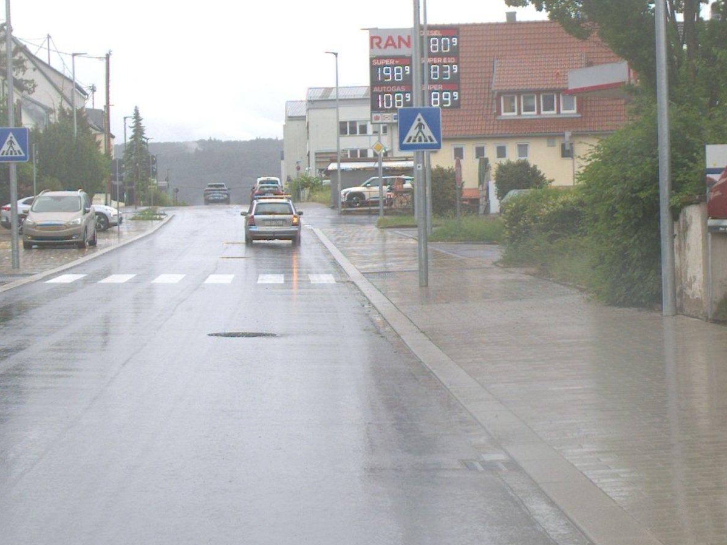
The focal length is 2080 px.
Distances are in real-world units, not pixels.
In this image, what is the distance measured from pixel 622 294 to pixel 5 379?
20.4 meters

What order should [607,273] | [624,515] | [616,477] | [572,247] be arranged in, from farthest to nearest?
[572,247], [607,273], [616,477], [624,515]

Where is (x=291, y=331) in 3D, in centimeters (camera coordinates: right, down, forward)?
(-125, 102, 3604)

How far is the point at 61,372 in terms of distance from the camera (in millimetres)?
45919

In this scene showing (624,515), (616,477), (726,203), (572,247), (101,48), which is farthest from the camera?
(101,48)

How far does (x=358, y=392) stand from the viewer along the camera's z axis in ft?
118

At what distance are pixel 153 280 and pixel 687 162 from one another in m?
22.4

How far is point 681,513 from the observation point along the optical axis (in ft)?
33.6

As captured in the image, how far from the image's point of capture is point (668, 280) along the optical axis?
86.5 ft

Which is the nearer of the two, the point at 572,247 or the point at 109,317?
the point at 572,247

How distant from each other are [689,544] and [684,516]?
0.78m

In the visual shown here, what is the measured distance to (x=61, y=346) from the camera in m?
45.7

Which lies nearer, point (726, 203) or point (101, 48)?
point (726, 203)

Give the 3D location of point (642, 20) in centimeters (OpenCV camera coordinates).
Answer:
(500, -449, 3729)

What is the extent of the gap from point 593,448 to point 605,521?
306 centimetres

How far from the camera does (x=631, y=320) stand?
24383mm

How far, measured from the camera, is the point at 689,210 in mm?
25172

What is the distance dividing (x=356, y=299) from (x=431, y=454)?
2.98 meters

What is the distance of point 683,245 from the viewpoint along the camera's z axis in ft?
82.3

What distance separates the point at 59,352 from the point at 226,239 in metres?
11.0

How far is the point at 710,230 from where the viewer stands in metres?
24.7

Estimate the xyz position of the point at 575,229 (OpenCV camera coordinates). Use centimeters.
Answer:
(434, -88, 4268)
